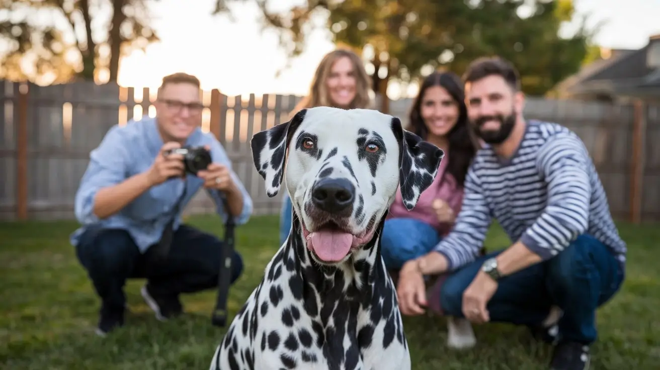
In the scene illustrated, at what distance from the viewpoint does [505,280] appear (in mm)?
3723

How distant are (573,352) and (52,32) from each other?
15.4 meters

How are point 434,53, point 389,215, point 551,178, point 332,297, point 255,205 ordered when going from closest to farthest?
point 332,297
point 551,178
point 389,215
point 255,205
point 434,53

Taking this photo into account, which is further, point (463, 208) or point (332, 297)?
point (463, 208)

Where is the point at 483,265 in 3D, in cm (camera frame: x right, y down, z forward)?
(81, 42, 334)

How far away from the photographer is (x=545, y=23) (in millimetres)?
17984

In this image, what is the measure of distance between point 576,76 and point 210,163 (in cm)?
2994

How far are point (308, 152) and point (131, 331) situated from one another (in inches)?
92.8

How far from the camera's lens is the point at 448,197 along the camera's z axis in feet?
14.2

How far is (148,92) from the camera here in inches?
402

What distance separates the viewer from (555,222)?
10.4ft

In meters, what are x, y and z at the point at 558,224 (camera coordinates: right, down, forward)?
(1.14, 0.20, 3.16)

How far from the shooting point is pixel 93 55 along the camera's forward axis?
632 inches

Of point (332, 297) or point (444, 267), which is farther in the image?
point (444, 267)

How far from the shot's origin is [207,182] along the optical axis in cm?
381

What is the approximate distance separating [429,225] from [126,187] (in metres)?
1.95

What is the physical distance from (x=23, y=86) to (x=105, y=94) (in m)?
1.19

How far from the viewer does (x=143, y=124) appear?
14.2 feet

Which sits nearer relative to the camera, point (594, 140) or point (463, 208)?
point (463, 208)

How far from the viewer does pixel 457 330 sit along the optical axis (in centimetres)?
391

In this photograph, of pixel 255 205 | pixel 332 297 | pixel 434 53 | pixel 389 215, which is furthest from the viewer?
pixel 434 53

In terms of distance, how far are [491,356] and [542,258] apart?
79cm

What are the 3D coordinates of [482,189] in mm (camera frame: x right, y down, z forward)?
(932, 26, 3877)
